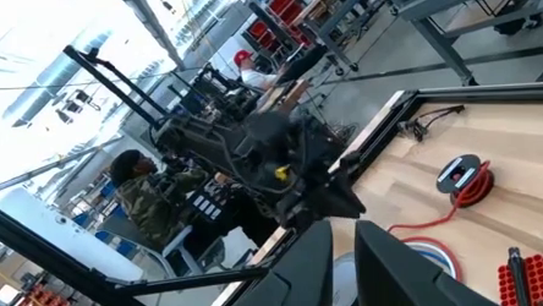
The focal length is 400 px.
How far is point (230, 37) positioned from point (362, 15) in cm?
168.9

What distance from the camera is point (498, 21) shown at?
167.3 centimetres

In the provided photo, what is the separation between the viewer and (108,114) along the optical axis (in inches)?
192.42

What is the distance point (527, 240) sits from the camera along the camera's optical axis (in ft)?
1.270

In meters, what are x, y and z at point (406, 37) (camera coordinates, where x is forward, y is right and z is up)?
(3.989, 1.399, 1.194)

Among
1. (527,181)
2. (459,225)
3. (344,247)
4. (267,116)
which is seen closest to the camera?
(527,181)

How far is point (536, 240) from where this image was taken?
14.88 inches

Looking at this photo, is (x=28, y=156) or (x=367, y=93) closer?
(x=367, y=93)

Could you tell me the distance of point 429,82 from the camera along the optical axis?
107.85 inches

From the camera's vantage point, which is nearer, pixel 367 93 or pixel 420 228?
pixel 420 228

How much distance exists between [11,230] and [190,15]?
4.504 m

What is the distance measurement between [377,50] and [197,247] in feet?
10.692

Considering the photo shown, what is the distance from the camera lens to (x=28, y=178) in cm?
467.1

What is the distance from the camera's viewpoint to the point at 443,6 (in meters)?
1.785

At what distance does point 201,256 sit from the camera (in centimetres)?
244.1

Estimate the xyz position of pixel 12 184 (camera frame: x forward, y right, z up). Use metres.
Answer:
(4.623, -2.849, -0.350)

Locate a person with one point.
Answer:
(146, 198)

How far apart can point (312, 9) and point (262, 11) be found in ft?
2.299
